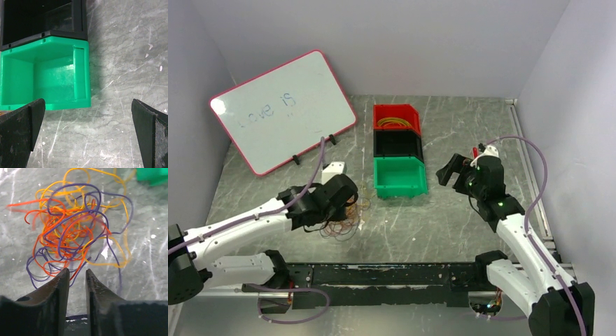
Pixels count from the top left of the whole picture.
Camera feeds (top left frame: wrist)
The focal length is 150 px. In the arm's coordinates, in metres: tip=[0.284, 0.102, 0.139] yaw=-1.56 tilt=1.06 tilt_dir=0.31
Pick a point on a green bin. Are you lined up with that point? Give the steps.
Green bin: pixel (9, 80)
Going straight down, the gripper lands at: (125, 101)
Offset right in the image ≈ -0.226 m
Offset up in the image ≈ 0.042 m
Image right, in the arm's axes = (cos(yaw), sin(yaw)) = (cos(-1.56), sin(-1.56)) = (0.011, -1.000)
Image up, in the arm's axes = (-sin(yaw), cos(yaw)) = (1.000, 0.011)
Move = offset right × image right + offset up × image up = -0.226 × (0.011, -1.000) + 0.042 × (1.000, 0.011) = (0.040, 0.226) m
Target = tip + move = (0.284, 0.102) + (0.040, 0.226) = (0.324, 0.328) m
Length of the move = √(0.040² + 0.226²) = 0.230 m
Lined up (within 0.02 m)? 0.230 ≥ 0.02, so no
